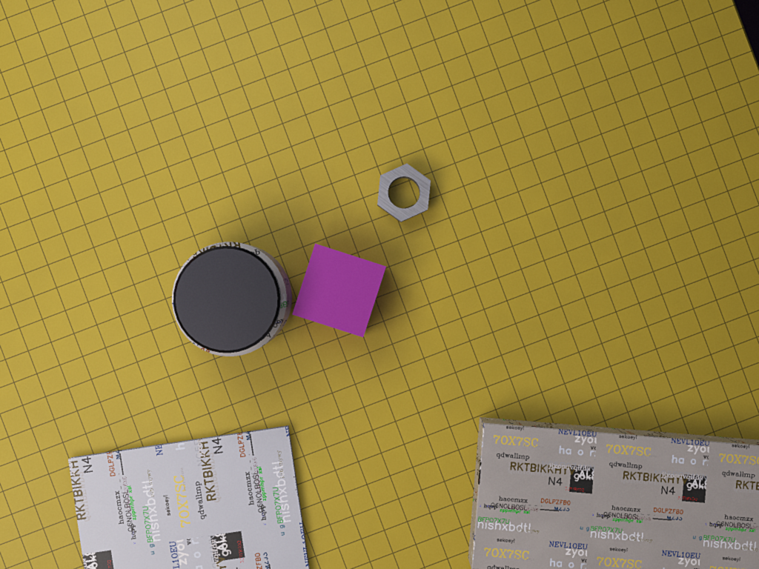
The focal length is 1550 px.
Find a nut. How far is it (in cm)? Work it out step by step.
Position in the image: (414, 177)
Endpoints: (401, 221), (406, 164)
Apparent size = sqrt((406 - 401)**2 + (221 - 164)**2) = 57 px
True size ~ 4.4 cm
Distance from the camera = focal length * true size / apparent size = 1550 * 4.4 / 57 = 119.6 cm
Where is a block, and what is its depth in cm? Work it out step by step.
Position in the image: (339, 290)
Endpoints: (304, 279), (374, 302)
Apparent size = sqrt((374 - 304)**2 + (302 - 279)**2) = 74 px
True size ~ 5.5 cm
Distance from the camera = focal length * true size / apparent size = 1550 * 5.5 / 74 = 115.2 cm
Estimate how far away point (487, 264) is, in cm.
119.7
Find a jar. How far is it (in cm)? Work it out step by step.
Position in the image: (231, 298)
Endpoints: (172, 298), (291, 298)
Apparent size = 291 - 172 = 119 px
True size ~ 8.8 cm
Distance from the camera = focal length * true size / apparent size = 1550 * 8.8 / 119 = 114.6 cm
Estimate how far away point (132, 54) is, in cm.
119.7
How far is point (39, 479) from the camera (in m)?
1.198
